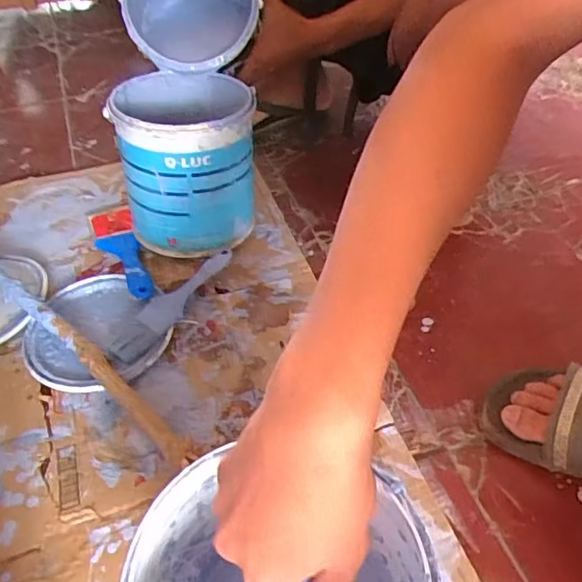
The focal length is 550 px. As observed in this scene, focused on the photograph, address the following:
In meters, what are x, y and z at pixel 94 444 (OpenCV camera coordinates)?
(-0.207, 0.161, 0.582)

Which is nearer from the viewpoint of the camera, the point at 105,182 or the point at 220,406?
the point at 220,406

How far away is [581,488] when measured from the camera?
533 mm

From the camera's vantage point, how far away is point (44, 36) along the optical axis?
4.712 ft

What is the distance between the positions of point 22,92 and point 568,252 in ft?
3.833

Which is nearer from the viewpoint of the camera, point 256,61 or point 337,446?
point 337,446

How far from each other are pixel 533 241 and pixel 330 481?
64.9 cm

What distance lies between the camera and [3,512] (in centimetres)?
53.6

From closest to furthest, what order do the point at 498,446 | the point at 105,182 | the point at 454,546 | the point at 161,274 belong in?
the point at 454,546
the point at 498,446
the point at 161,274
the point at 105,182

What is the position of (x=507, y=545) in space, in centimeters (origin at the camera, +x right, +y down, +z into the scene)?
(19.7, 23.1, 50.1)

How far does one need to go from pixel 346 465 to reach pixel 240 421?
36.2 cm

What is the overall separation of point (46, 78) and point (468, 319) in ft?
3.686

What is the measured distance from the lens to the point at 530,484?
53.8 centimetres

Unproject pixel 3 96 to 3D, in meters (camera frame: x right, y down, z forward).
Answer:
(-0.633, -0.428, 1.214)

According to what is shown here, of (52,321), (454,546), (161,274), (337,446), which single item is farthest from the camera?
(161,274)

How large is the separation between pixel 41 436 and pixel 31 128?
28.32 inches

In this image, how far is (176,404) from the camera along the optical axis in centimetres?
61.0

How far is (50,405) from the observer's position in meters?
0.620

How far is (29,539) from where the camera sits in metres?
0.515

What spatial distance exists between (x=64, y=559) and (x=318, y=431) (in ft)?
1.262

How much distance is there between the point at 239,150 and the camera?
2.256 ft

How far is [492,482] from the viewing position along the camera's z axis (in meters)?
0.545

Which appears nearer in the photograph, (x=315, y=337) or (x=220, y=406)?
(x=315, y=337)
